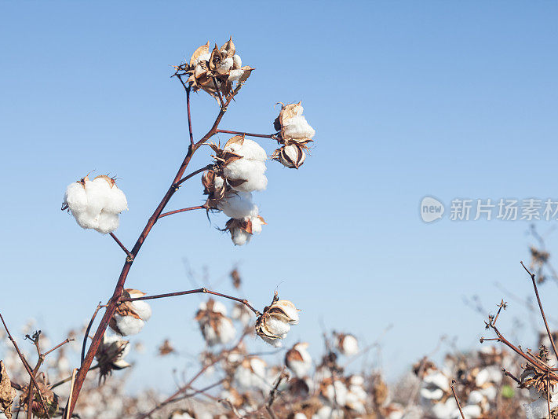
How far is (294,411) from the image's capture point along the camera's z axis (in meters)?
3.09

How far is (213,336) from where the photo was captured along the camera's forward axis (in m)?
3.32

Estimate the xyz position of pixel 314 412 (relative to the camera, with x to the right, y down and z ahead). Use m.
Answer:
(0.22, 1.26, 3.19)

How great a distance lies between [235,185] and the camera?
1.37 metres

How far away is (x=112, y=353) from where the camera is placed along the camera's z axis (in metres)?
1.62

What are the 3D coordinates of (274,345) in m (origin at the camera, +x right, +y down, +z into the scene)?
(-0.01, 0.39, 1.47)

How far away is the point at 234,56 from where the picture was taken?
53.7 inches

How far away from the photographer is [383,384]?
3902 mm

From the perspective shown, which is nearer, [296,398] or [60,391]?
[296,398]

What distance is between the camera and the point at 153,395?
25.9ft

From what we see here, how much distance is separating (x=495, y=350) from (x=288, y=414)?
144cm

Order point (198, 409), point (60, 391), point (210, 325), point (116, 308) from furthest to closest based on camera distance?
point (60, 391), point (198, 409), point (210, 325), point (116, 308)

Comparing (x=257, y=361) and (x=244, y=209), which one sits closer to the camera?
(x=244, y=209)

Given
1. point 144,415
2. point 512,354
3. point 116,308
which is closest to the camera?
point 116,308

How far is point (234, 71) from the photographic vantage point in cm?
136

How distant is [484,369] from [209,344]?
1705 millimetres

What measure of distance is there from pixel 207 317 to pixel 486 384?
5.45ft

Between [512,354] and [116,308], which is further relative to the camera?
[512,354]

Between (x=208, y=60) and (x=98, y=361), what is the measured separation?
3.27 feet

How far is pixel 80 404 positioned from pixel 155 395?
1.81 m

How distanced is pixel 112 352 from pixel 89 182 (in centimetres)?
59

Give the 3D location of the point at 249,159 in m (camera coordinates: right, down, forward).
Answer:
(-0.08, -0.13, 1.37)

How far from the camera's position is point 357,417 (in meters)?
3.30
